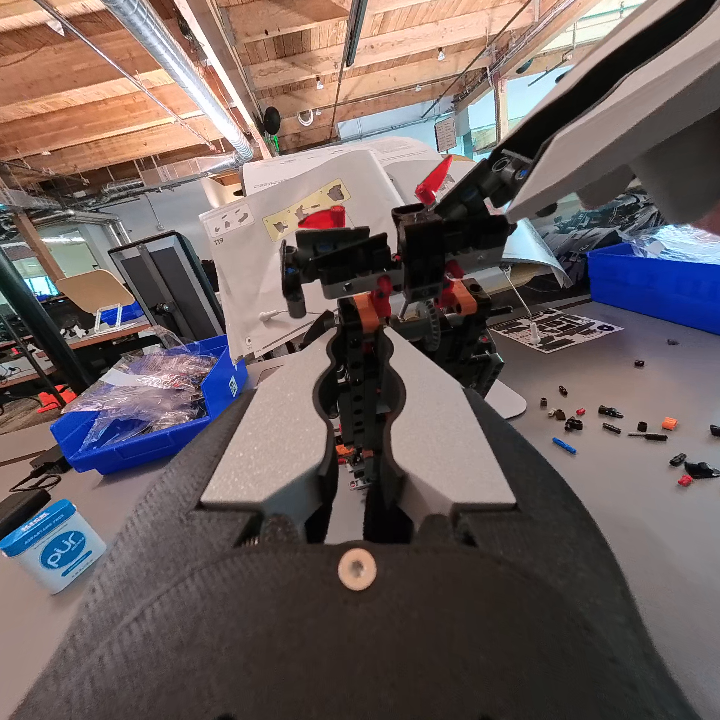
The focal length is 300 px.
Question: Can you measure pixel (719, 361) to pixel (100, 9)? (Unit: feet) Number only.
Answer: 17.2

Question: Next: pixel (312, 268) or pixel (100, 9), which is closer to the camera?
Answer: pixel (312, 268)

Question: Range to pixel (589, 1)? (Unit: feet) Number only.
Answer: 12.9

